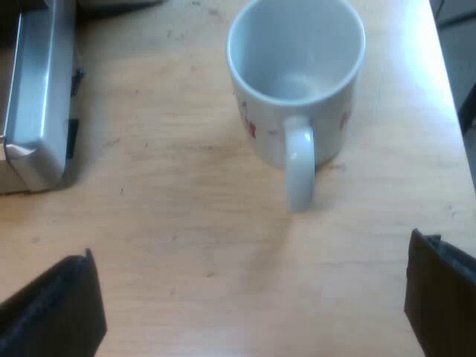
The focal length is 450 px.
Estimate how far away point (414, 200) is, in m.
0.316
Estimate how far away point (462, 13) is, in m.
1.178
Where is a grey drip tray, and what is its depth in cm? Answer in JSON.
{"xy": [40, 112], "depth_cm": 32.0}
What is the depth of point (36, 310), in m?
0.078
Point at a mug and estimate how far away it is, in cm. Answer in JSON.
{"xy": [295, 75], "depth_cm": 34.3}
